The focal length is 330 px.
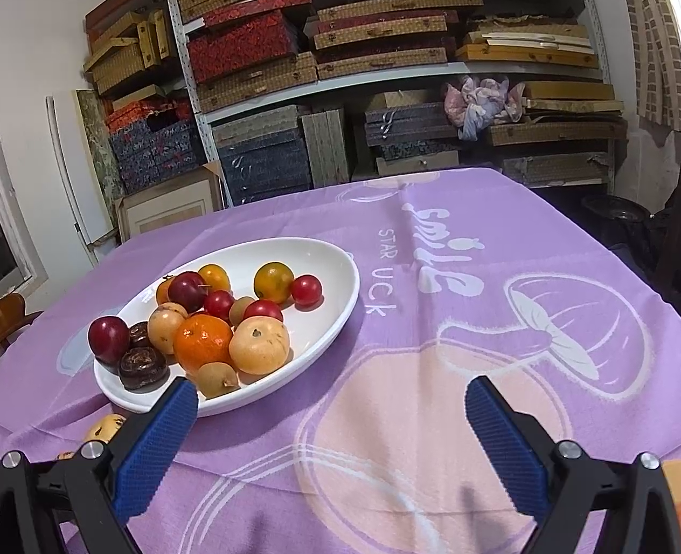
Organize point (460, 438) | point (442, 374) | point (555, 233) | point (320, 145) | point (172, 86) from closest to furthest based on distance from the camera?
point (460, 438)
point (442, 374)
point (555, 233)
point (320, 145)
point (172, 86)

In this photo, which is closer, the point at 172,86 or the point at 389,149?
the point at 389,149

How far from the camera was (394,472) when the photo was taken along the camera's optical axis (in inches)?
5.94

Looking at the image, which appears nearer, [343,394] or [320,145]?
[343,394]

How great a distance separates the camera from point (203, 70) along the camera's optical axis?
1073 millimetres

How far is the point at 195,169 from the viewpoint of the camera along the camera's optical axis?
131.0 cm

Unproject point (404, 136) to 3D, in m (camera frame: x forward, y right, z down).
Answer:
(1.253, 0.263, -0.575)

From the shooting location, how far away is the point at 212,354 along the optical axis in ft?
0.697

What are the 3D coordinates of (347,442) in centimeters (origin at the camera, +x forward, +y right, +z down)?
(17.3, 0.4, 9.5)

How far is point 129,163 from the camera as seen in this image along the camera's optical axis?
143.3 centimetres

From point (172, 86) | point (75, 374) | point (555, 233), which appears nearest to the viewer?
point (75, 374)

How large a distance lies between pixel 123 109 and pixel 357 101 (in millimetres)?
1224

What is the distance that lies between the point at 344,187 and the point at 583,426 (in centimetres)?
62.7

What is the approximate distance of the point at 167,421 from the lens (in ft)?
0.271

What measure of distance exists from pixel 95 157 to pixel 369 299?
68.97 inches

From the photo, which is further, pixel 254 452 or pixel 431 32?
pixel 431 32

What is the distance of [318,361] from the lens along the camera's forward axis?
240 millimetres

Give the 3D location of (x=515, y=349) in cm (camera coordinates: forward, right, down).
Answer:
(20.8, 12.4, 5.0)

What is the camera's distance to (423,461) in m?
0.153

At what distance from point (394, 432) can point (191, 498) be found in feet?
0.419

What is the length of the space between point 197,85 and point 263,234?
113.1 cm

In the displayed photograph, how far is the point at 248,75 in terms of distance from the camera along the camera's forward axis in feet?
3.767

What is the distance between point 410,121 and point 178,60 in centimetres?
119.2
